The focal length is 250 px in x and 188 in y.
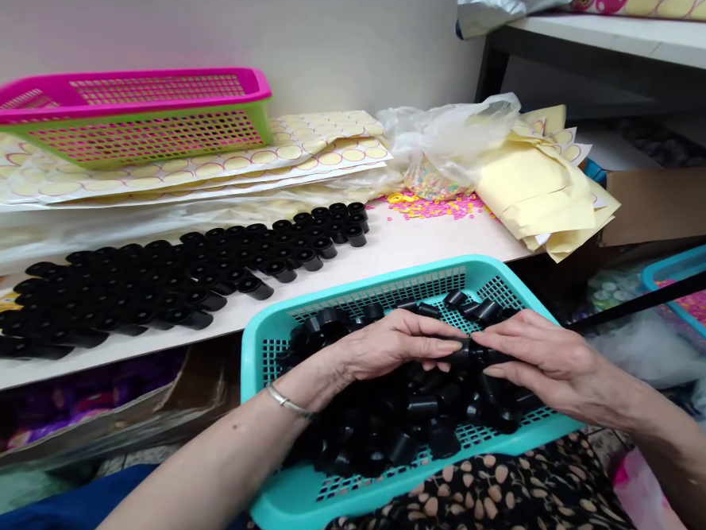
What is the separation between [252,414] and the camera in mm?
227

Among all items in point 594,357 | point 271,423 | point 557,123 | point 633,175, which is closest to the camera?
point 594,357

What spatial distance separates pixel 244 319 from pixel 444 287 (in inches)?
11.52

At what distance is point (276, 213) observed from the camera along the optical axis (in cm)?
47.3

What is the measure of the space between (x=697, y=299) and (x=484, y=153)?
594 millimetres

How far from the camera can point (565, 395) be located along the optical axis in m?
0.146

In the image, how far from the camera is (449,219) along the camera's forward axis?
17.08 inches

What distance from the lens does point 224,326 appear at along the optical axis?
1.296 ft

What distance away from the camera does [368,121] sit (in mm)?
500

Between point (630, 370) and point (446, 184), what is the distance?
0.609 metres

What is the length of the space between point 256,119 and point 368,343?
0.491m

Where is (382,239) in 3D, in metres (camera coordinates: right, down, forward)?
(0.053, -0.058, 0.436)

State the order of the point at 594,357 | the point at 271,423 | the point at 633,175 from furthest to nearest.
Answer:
the point at 633,175, the point at 271,423, the point at 594,357

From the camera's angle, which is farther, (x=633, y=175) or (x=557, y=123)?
(x=557, y=123)

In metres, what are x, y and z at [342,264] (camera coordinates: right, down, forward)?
(-0.013, -0.001, 0.420)

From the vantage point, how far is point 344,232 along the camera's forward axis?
1.349 ft

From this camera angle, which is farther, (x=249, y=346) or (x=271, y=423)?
(x=249, y=346)

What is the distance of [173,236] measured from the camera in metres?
0.485

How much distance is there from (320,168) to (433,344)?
415 mm

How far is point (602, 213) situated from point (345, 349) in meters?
0.419

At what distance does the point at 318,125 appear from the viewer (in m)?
0.508

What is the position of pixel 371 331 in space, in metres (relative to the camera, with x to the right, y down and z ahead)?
(0.018, 0.078, 0.229)
